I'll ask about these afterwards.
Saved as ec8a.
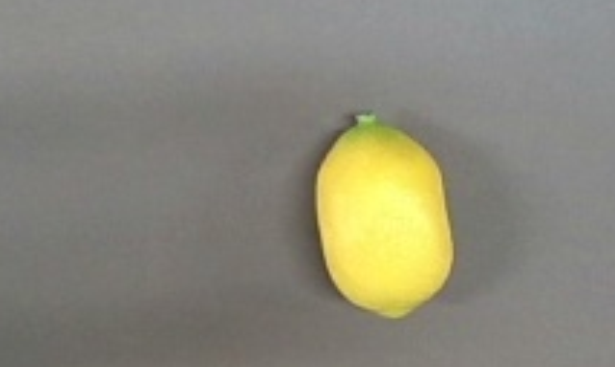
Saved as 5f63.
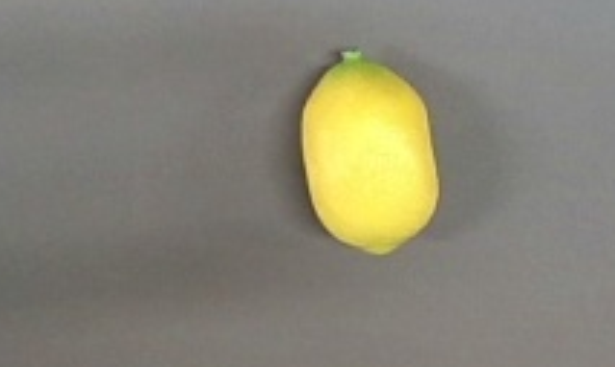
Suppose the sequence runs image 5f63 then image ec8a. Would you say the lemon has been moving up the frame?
no
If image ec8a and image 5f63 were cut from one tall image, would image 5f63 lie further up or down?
down
